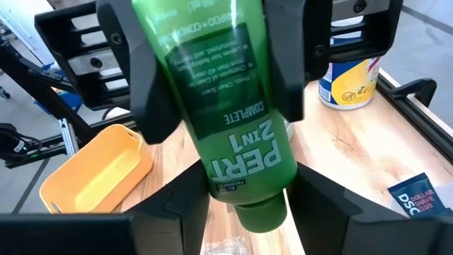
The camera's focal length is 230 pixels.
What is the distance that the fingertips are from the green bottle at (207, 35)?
About 65 mm.
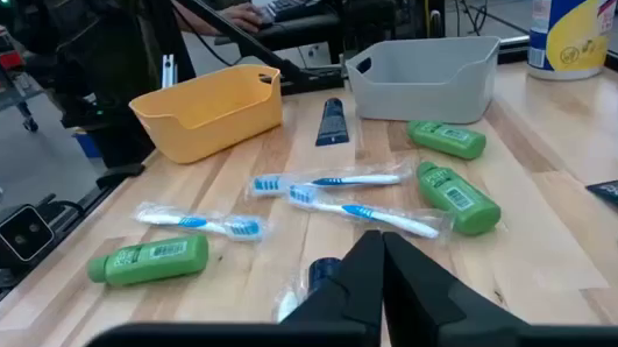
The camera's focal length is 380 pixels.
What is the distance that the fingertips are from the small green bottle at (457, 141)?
About 329 mm.
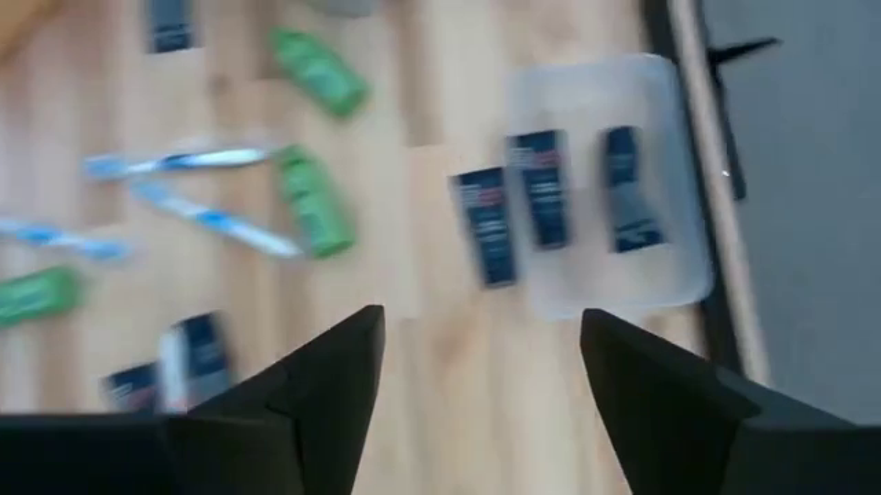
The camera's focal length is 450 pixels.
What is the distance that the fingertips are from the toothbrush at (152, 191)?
About 405 mm.
